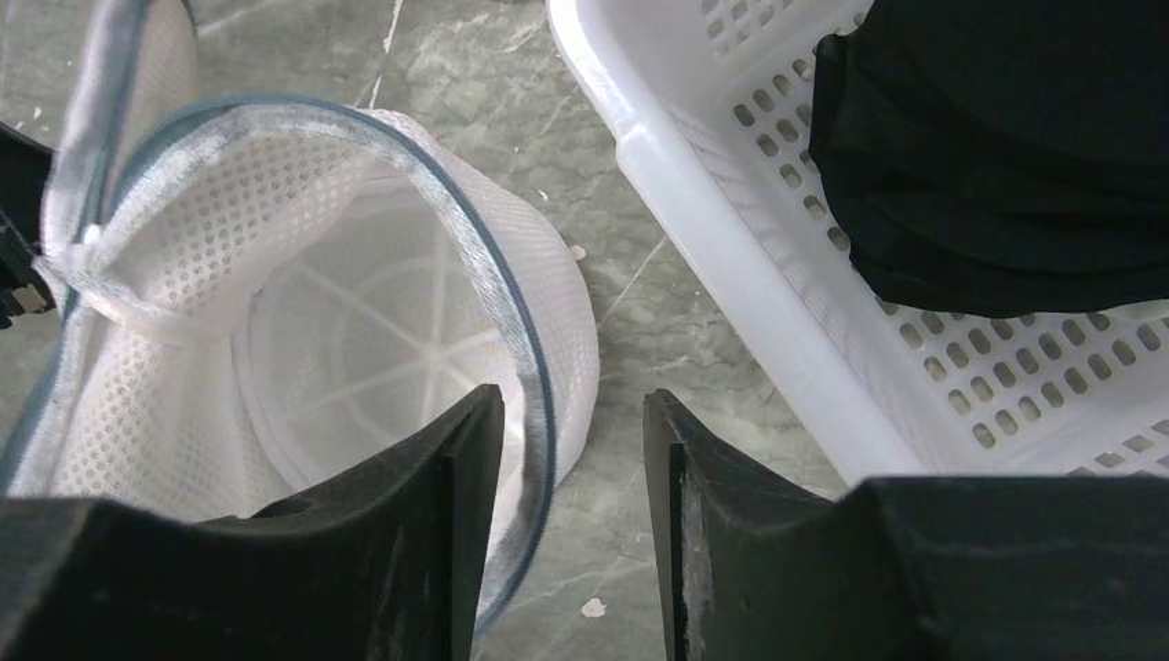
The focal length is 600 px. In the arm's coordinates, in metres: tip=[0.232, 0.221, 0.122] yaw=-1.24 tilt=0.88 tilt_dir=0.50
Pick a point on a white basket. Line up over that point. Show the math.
White basket: at (922, 391)
Going straight down, the gripper lands at: (572, 402)
Offset right in the picture ≈ 0.114 m
Offset up in the picture ≈ -0.007 m
Picture right, in the arm's axes = (cos(yaw), sin(yaw)) = (cos(-1.24), sin(-1.24)) = (0.325, -0.946)
Picture up, in the arm's axes = (-sin(yaw), cos(yaw)) = (0.946, 0.325)
Move = offset right * picture right + offset up * picture up = 0.114 * (0.325, -0.946) + (-0.007) * (0.946, 0.325) = (0.030, -0.110) m
Goal = tip + move = (0.232, 0.221) + (0.030, -0.110) = (0.262, 0.111) m
Length of the move = sqrt(0.030^2 + (-0.110)^2) = 0.114 m
Lined up already (within 0.02 m)? 0.114 >= 0.02, so no
